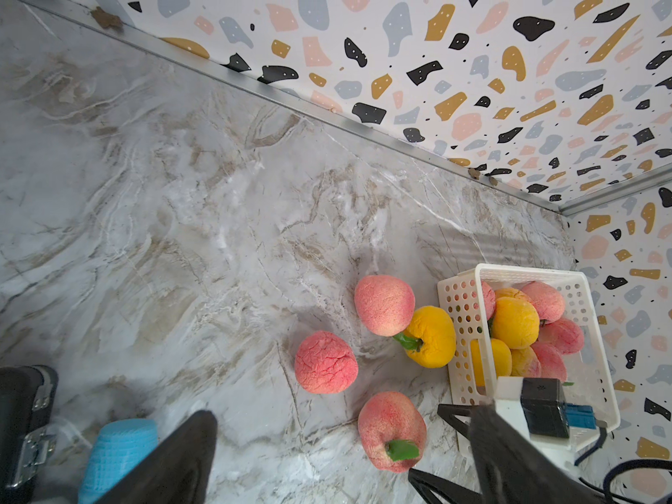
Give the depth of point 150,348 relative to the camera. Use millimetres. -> 255 millimetres, roughly.
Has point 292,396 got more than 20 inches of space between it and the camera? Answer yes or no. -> No.
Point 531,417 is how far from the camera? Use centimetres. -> It's roughly 21.9 centimetres from the lens.
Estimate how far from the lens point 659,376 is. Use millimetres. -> 590 millimetres or so.
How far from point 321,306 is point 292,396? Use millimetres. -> 97 millimetres
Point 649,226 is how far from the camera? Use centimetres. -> Its depth is about 63.1 centimetres.
